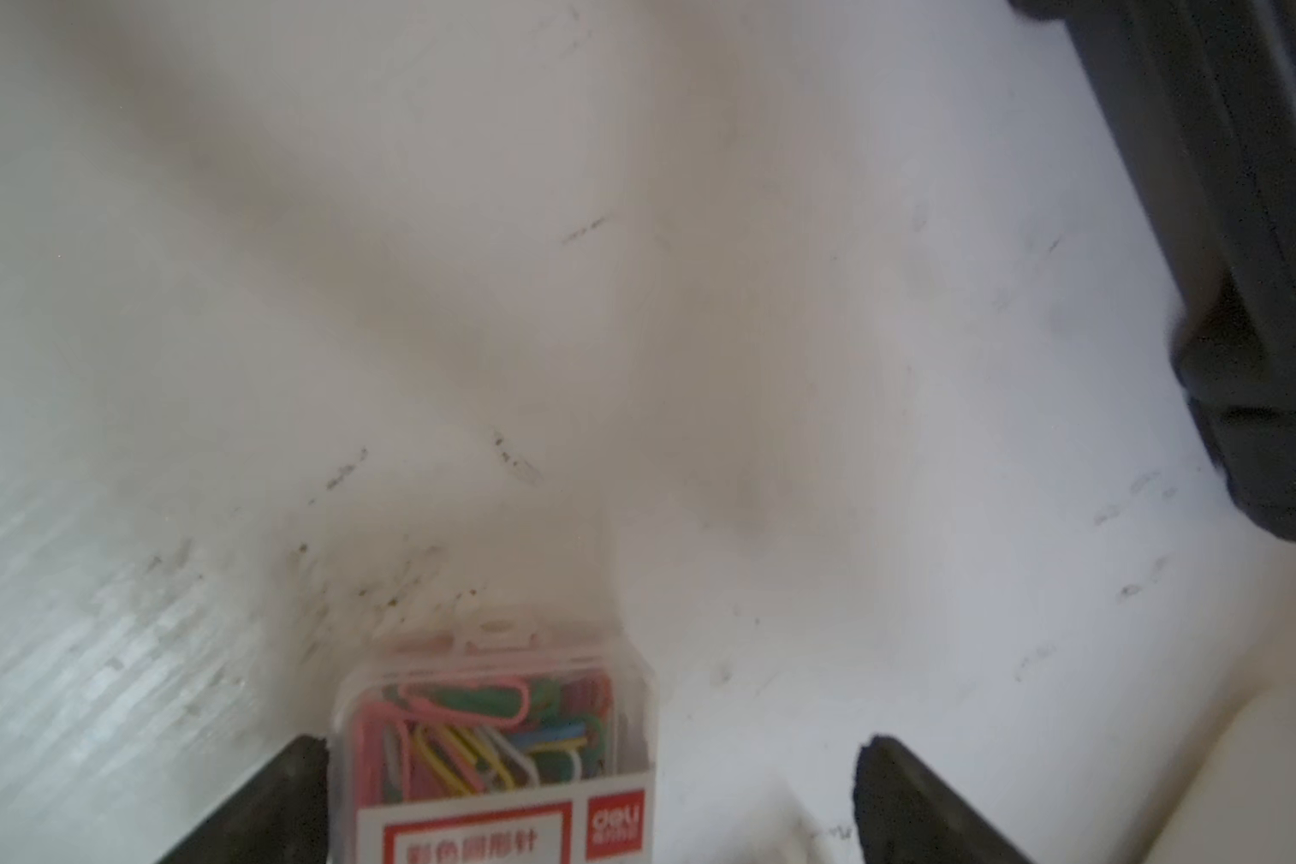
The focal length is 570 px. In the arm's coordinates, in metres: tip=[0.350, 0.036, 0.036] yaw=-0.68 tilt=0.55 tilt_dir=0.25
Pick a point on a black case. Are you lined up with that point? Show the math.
Black case: at (1247, 40)
Going straight down, the gripper lands at: (595, 762)
Error right in the picture ≈ 0.125 m
Error up in the picture ≈ 0.122 m
Picture right, in the arm's axes = (cos(yaw), sin(yaw)) = (cos(-0.68), sin(-0.68)) = (0.778, -0.629)
Picture up, in the arm's axes = (-sin(yaw), cos(yaw)) = (0.629, 0.778)
Move = error right * picture right + error up * picture up = 0.125 * (0.778, -0.629) + 0.122 * (0.629, 0.778) = (0.174, 0.016) m
Goal = tip + move = (0.350, 0.036) + (0.174, 0.016) = (0.524, 0.052) m
Distance to move = sqrt(0.174^2 + 0.016^2) = 0.175 m
Lined up (within 0.02 m)? 0.175 >= 0.02, so no
